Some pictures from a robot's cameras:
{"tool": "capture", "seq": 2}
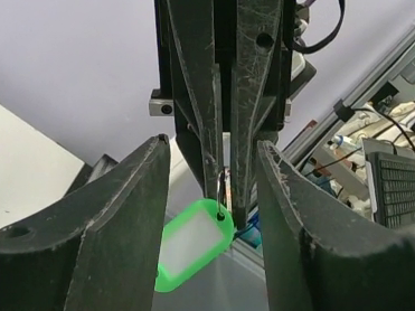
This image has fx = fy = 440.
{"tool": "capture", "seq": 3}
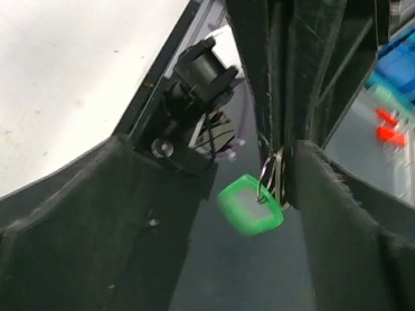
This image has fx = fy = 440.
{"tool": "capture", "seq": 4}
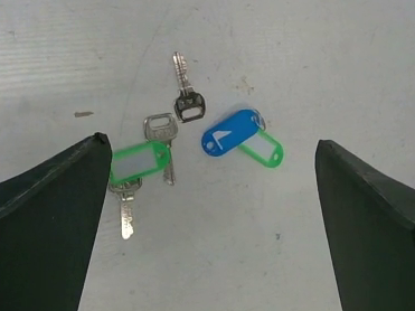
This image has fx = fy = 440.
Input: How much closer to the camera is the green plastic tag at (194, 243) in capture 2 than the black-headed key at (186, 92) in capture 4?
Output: 6.4 in
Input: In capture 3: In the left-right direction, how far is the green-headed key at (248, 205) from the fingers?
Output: right 0.5 in
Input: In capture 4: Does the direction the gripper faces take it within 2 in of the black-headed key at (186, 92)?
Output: no
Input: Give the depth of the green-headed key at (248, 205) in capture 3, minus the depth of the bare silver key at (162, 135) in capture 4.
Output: -6.5 in
